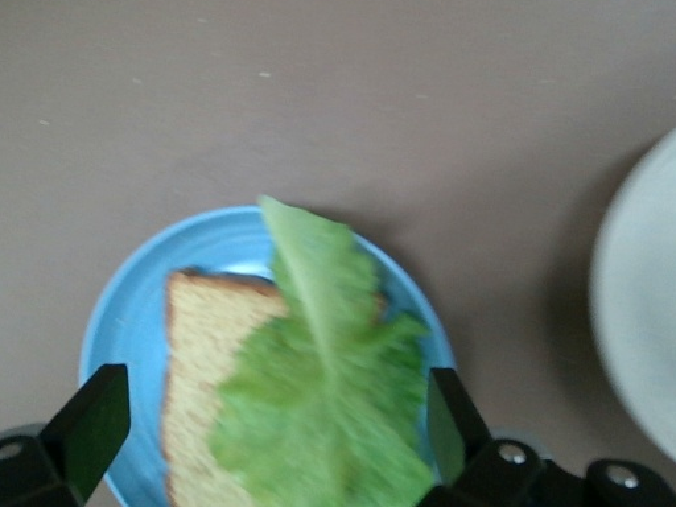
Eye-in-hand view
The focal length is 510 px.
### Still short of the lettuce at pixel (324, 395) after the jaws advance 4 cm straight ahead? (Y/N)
Y

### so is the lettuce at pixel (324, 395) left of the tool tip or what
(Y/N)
N

